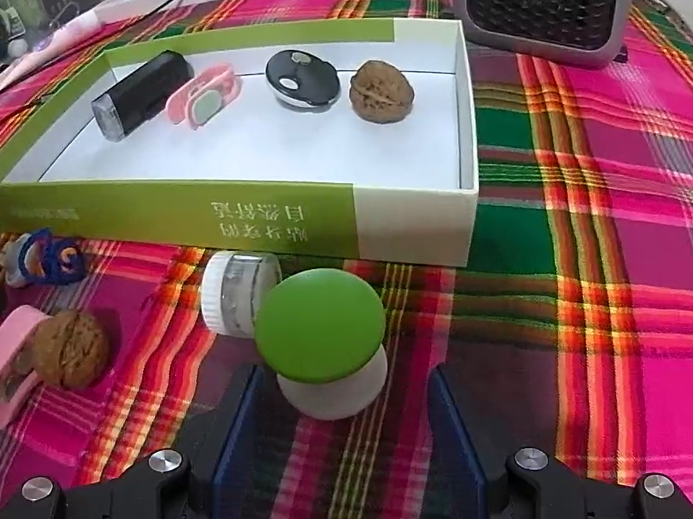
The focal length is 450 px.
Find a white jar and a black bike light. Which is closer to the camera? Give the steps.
White jar: at (238, 293), depth: about 12.6 cm
Black bike light: at (140, 93), depth: about 22.9 cm
Depths: 12.6 < 22.9
Answer: white jar
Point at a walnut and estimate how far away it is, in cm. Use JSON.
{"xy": [380, 91], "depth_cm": 19.5}
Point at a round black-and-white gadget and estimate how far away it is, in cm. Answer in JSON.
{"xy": [303, 80], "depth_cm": 21.5}
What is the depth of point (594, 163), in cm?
18.2
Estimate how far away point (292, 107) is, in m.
0.23
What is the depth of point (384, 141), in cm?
20.2
